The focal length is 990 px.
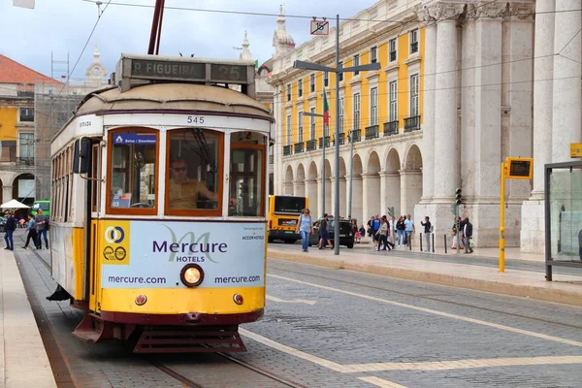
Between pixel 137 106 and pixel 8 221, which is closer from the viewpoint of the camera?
pixel 137 106

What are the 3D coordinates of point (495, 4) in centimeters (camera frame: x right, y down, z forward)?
(962, -893, 4641)

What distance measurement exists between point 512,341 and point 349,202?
156 ft

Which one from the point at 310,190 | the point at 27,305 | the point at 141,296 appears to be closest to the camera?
the point at 141,296

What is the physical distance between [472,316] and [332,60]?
52970mm

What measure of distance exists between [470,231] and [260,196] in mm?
31408

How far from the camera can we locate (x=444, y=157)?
155 feet

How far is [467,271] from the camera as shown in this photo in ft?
81.8

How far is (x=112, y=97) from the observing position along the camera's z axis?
1048 centimetres

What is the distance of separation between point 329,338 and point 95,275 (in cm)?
352

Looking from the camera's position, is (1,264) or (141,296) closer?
(141,296)

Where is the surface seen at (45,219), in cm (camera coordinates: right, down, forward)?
(-1054, 110, 4225)

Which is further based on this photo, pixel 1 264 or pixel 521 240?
pixel 521 240

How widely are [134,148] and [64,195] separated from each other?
2647 mm

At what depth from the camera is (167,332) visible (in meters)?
10.1

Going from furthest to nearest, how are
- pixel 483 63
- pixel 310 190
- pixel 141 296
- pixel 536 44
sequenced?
pixel 310 190 → pixel 483 63 → pixel 536 44 → pixel 141 296

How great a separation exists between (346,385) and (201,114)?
3167 mm

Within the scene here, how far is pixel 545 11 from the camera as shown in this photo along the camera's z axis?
127 feet

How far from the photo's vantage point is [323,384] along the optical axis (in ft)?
30.1

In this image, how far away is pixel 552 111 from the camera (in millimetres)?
38656

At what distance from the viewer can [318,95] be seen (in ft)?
228

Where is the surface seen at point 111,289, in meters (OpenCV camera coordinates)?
(-1.83, 0.97, 10.02)

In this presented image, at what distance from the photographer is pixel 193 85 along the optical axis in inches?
422
